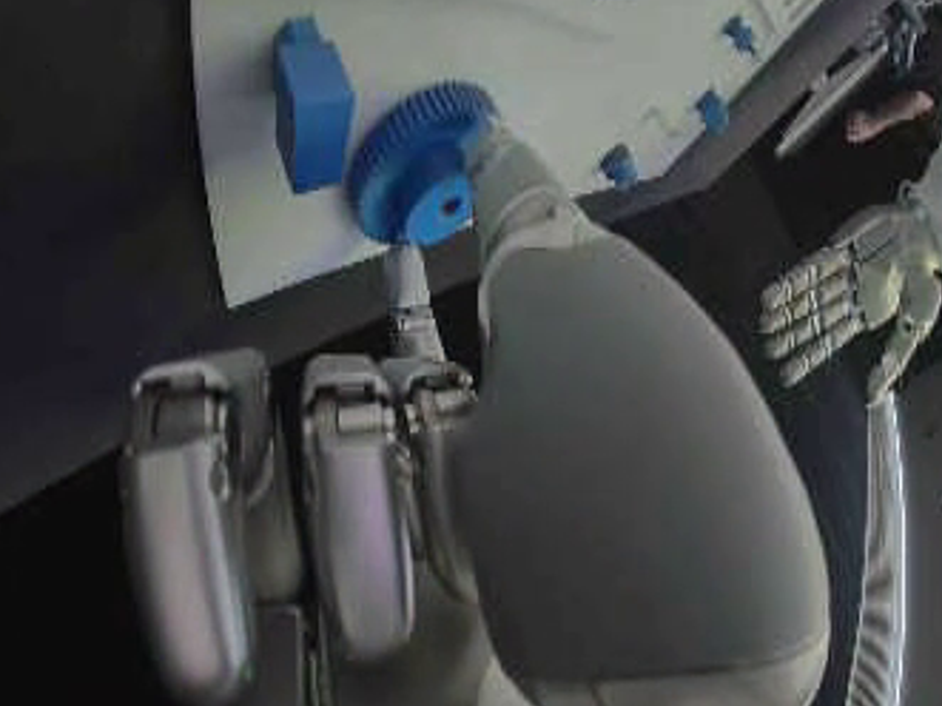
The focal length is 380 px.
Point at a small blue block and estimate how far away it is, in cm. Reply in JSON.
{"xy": [311, 101], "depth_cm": 6.0}
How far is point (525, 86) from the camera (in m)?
0.130
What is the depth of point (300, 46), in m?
0.064
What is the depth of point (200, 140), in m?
0.075
